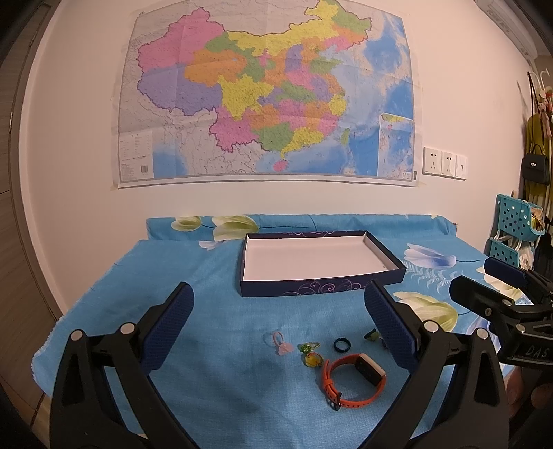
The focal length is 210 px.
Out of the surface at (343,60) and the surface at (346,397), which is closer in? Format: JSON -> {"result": "surface at (346,397)"}
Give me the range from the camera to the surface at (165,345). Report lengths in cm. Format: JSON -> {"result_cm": 7.0}
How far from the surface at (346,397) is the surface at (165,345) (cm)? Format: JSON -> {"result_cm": 19.4}
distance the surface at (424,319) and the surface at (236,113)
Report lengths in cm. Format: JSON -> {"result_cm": 59.1}
